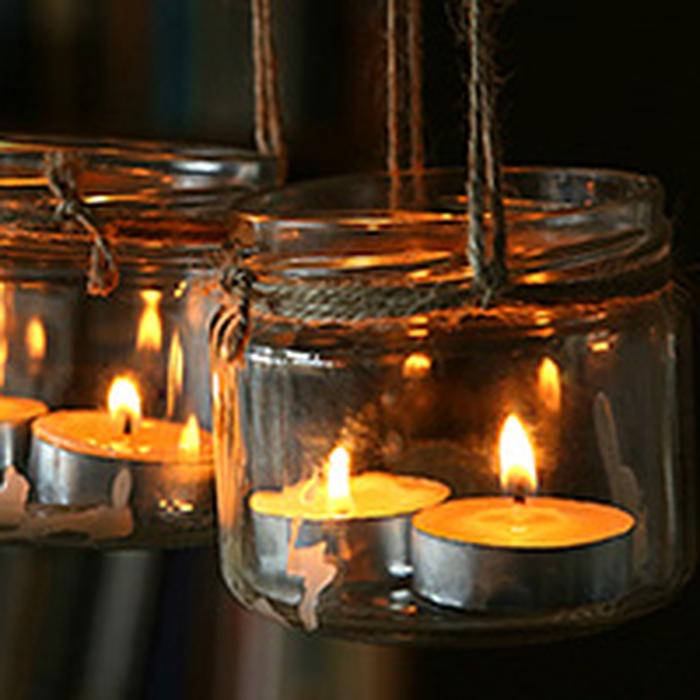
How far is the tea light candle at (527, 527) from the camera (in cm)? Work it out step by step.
Edge pixels: (410, 520), (637, 520)
Physical size: about 3.7 cm
Size in pixels = 637 - 410 = 227 px
Focal length: about 3450 px
Depth = focal length * physical size / size in pixels = 3450 * 3.7 / 227 = 56.2 cm
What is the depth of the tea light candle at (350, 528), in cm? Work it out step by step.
Edge pixels: (248, 498), (449, 498)
Physical size: about 3.3 cm
Size in pixels = 449 - 248 = 201 px
Depth = focal length * physical size / size in pixels = 3450 * 3.3 / 201 = 56.6 cm
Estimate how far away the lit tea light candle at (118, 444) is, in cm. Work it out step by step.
Edge pixels: (30, 444), (211, 444)
Physical size: about 3.3 cm
Size in pixels = 211 - 30 = 181 px
Depth = focal length * physical size / size in pixels = 3450 * 3.3 / 181 = 62.9 cm
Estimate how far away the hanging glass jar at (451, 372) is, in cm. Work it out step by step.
Edge pixels: (210, 402), (686, 402)
Physical size: about 7.9 cm
Size in pixels = 686 - 210 = 476 px
Depth = focal length * physical size / size in pixels = 3450 * 7.9 / 476 = 57.3 cm
